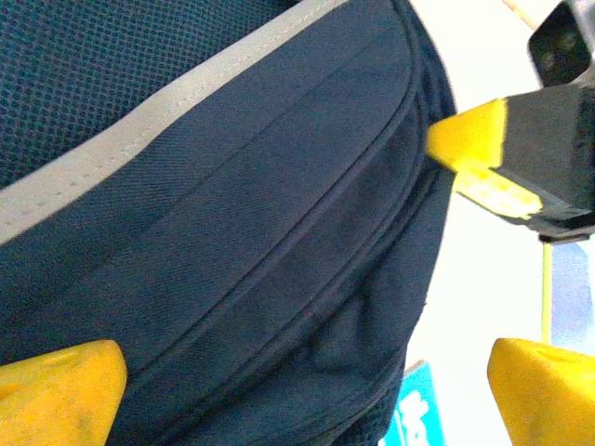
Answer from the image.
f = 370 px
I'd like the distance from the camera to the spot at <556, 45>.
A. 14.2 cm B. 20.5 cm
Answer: B. 20.5 cm
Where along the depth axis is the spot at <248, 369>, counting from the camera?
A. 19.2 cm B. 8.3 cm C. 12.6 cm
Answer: C. 12.6 cm
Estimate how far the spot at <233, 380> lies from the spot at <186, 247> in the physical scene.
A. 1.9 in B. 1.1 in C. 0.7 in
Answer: A. 1.9 in
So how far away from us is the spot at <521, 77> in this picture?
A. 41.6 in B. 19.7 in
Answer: B. 19.7 in
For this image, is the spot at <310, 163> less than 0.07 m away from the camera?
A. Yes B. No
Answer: B. No
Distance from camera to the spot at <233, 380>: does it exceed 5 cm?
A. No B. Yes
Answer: B. Yes
